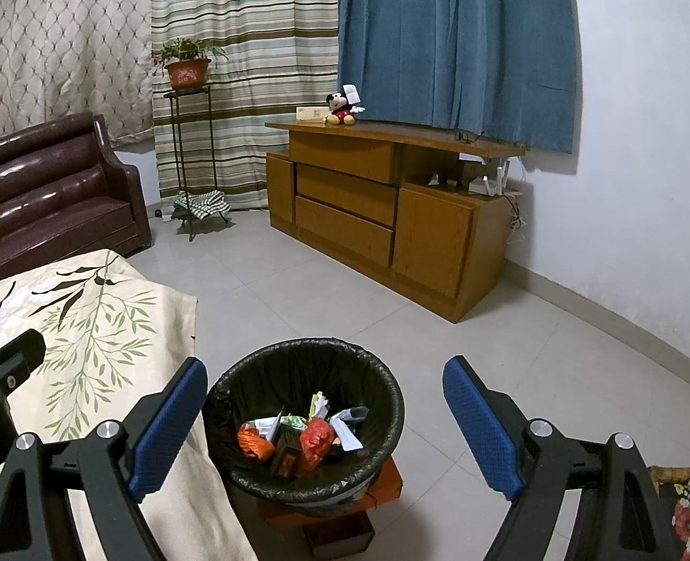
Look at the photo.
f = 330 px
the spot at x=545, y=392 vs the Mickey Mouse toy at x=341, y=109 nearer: the spot at x=545, y=392
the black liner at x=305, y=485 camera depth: 30 cm
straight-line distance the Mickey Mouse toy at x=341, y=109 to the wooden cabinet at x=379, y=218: 63 cm
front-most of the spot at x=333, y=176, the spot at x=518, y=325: the spot at x=518, y=325
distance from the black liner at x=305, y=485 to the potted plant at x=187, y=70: 204 cm
